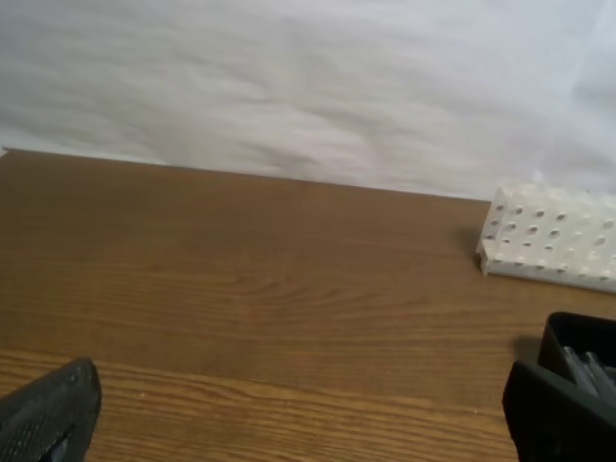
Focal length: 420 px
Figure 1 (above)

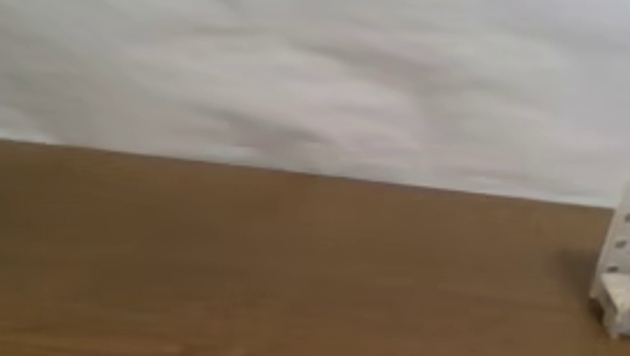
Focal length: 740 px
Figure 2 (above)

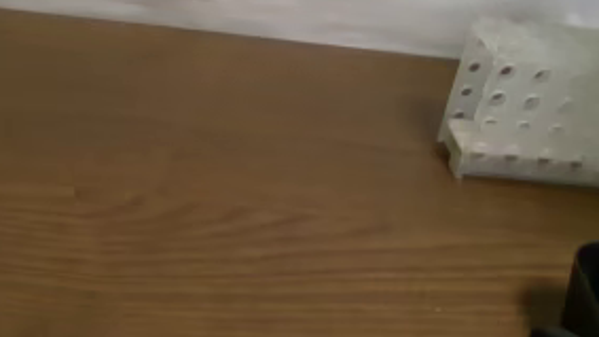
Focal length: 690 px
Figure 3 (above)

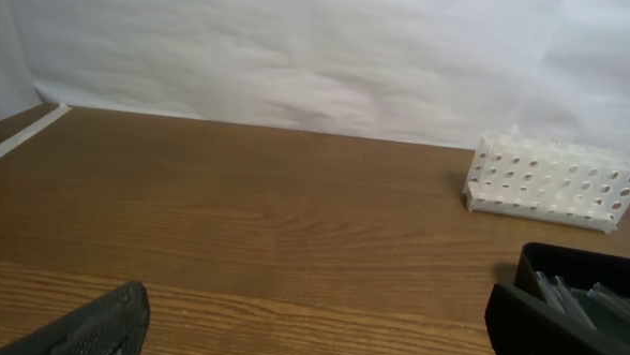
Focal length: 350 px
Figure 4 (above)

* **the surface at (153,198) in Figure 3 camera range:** 41.1 centimetres
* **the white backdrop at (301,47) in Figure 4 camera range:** 57.3 centimetres
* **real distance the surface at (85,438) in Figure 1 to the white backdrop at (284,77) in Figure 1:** 54.6 centimetres
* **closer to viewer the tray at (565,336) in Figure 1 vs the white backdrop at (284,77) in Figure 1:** The tray
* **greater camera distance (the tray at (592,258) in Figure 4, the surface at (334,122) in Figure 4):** The surface at (334,122) in Figure 4
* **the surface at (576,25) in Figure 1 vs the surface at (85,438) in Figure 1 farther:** The surface at (576,25) in Figure 1
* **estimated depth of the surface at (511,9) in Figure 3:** 63.5 centimetres
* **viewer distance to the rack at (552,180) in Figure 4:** 43.7 centimetres
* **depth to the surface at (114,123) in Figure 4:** 61.6 centimetres
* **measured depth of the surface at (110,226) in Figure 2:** 52.9 centimetres
